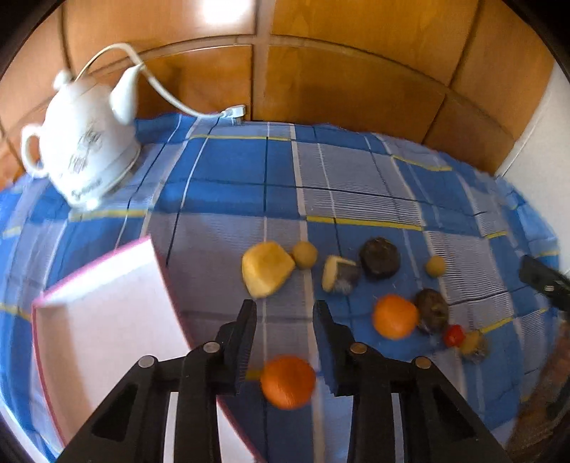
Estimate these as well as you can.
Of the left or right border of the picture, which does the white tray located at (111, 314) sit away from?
right

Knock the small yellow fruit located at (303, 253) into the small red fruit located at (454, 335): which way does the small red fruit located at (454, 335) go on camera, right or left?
right

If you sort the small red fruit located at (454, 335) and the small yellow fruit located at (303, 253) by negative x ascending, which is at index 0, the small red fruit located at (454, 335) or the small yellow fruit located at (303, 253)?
the small red fruit

